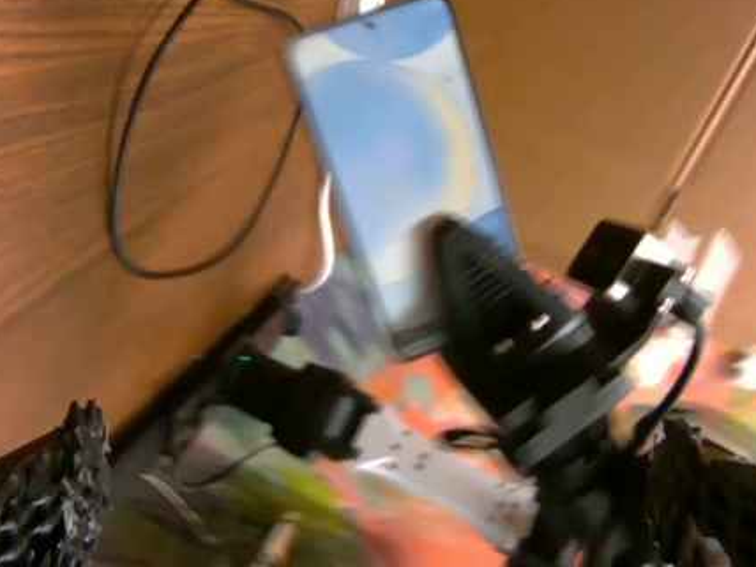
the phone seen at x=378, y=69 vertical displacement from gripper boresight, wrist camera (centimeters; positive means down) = -3
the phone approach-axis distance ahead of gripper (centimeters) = 19
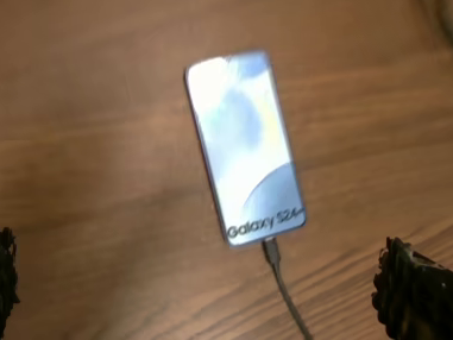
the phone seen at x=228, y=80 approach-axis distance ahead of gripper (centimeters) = 24
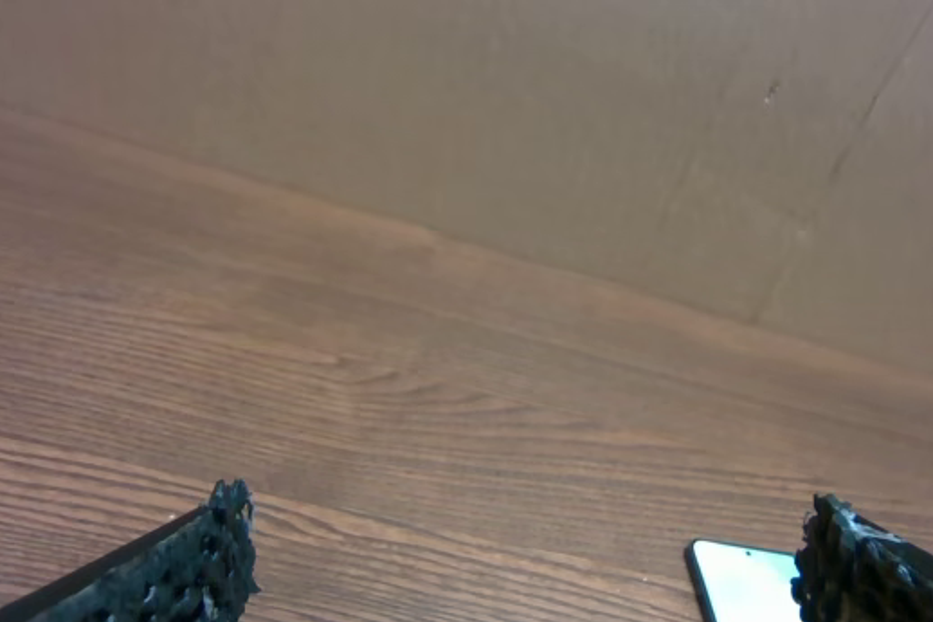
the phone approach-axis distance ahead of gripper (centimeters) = 14
